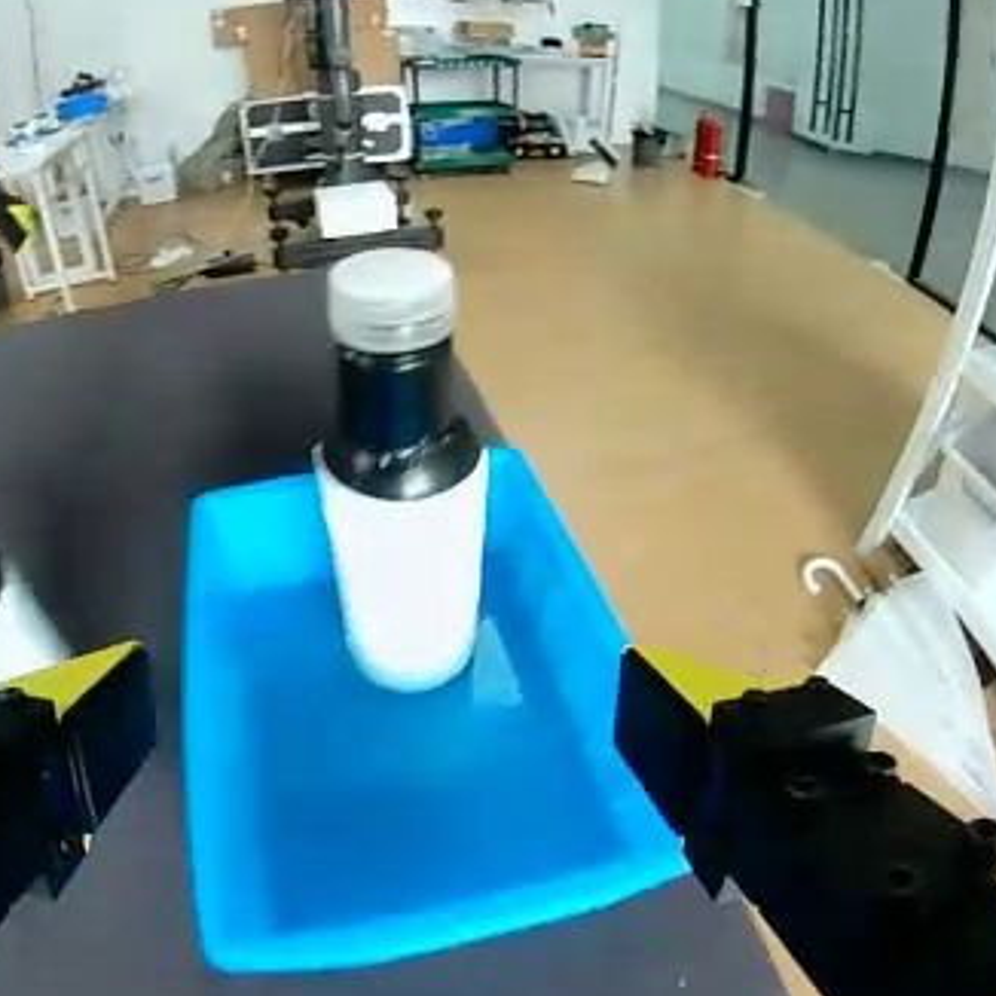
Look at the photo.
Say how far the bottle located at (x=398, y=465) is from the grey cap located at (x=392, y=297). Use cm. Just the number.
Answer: 5.9
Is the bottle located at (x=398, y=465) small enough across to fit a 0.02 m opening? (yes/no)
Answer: no
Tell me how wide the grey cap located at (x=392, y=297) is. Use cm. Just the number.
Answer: 3.8
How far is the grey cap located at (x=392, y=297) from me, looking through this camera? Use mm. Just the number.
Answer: 189
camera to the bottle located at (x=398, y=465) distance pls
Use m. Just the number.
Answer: 0.218
